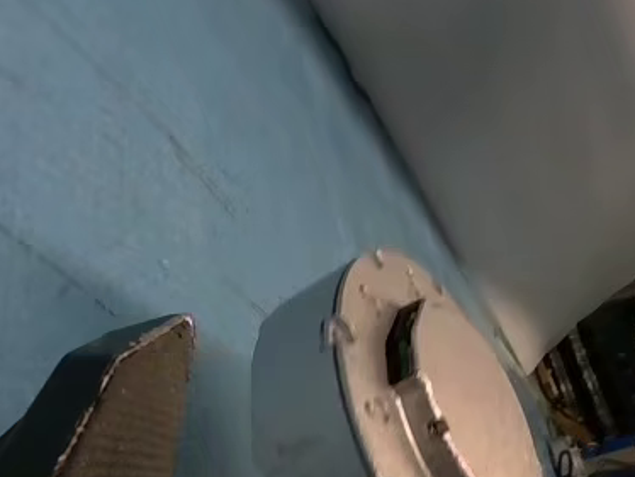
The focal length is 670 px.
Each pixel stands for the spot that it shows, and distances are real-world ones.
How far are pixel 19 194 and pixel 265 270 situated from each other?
0.130 meters

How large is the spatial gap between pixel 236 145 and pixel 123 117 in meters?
0.089

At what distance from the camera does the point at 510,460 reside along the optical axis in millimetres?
145

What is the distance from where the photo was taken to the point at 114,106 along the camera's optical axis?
22.8 cm

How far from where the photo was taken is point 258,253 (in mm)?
287

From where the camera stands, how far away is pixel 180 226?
0.771 feet

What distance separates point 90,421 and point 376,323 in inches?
3.16

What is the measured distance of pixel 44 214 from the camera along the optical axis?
0.174 metres

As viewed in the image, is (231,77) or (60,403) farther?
(231,77)

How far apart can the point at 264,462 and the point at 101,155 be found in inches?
4.70

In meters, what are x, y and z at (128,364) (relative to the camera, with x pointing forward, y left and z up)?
(0.080, 0.022, -0.015)

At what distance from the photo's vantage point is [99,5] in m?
0.247

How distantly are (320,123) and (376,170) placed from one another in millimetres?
111

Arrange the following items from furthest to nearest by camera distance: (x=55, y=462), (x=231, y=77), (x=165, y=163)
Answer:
(x=231, y=77) → (x=165, y=163) → (x=55, y=462)

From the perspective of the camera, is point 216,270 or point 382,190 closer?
point 216,270

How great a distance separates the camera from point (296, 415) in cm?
12.3

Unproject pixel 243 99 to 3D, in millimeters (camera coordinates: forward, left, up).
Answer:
(348, 37, 70)

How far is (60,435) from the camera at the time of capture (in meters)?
0.067

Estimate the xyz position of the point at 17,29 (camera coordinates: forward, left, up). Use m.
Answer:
(0.197, 0.084, 0.059)

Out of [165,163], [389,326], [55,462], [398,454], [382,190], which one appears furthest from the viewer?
[382,190]

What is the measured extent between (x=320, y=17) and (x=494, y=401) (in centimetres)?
48.0

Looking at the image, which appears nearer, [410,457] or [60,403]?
[60,403]

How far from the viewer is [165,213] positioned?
0.229 meters
